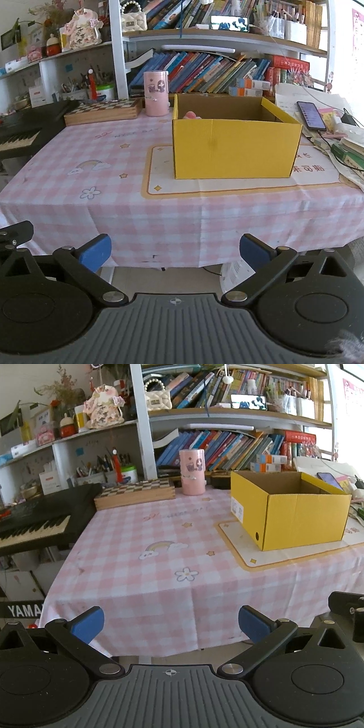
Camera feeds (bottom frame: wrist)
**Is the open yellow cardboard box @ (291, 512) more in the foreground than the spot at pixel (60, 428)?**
yes

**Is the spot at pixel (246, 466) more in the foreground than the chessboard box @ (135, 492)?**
no

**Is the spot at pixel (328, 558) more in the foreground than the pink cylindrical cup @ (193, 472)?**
yes

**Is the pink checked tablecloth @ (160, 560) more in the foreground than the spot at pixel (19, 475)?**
yes

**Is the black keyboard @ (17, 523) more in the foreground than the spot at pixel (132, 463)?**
yes

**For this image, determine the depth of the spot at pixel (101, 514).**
66.3 cm.

